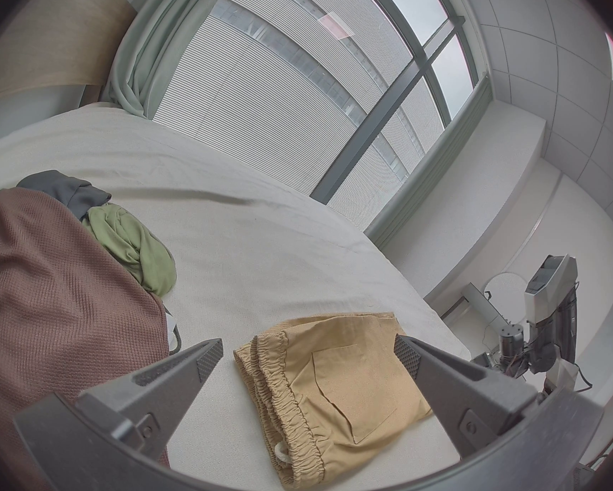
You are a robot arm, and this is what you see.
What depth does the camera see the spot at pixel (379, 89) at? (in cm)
Roughly 112.8 cm.
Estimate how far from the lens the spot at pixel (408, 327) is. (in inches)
It's roughly 20.7 in from the lens.
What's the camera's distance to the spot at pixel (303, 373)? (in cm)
The camera is 18.7 cm from the spot at pixel (303, 373).
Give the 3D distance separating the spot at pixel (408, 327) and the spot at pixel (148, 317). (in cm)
They're about 65.5 cm apart.
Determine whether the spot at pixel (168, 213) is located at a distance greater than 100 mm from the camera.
yes
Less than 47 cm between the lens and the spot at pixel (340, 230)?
no
